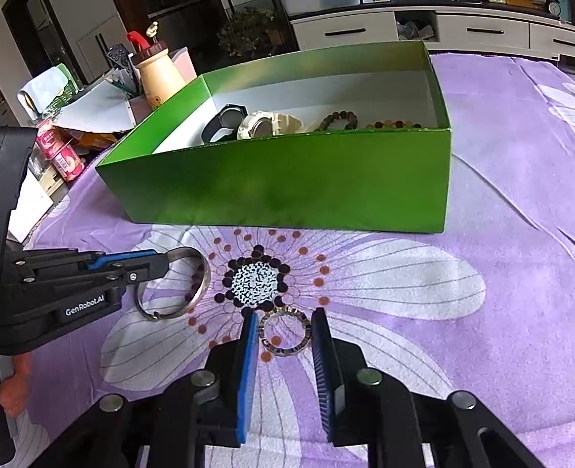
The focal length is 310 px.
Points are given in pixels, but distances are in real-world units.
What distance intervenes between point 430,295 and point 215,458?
143mm

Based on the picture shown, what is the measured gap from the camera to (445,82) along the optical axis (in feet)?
1.10

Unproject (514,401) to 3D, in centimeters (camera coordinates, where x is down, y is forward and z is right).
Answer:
(7.8, 10.1, 10.6)

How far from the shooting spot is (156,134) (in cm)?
30.3

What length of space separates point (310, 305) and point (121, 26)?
2920 mm

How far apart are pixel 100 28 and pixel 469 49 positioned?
289.9 cm

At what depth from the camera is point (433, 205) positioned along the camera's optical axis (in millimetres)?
166

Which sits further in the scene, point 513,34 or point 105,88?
point 513,34

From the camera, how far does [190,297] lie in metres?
0.20

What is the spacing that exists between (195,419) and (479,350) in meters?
0.13

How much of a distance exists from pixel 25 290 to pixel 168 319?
104 millimetres

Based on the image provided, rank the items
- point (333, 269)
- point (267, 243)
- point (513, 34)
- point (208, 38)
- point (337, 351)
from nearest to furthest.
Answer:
1. point (337, 351)
2. point (333, 269)
3. point (267, 243)
4. point (513, 34)
5. point (208, 38)

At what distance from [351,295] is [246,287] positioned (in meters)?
0.07

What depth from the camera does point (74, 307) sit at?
12.2 cm

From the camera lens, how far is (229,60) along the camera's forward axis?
176.3cm

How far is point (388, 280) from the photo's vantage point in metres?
0.17

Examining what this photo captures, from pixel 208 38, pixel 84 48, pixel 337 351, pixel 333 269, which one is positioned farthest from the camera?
pixel 208 38

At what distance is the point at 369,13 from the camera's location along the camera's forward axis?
1.38 metres

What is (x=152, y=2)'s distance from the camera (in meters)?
2.74

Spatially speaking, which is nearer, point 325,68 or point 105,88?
point 325,68

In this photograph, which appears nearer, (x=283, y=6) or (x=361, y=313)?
(x=361, y=313)

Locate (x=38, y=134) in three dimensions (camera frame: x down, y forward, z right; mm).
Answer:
(-177, 397, -439)

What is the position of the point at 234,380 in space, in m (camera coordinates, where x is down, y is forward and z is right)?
(0.039, 0.076, -0.014)
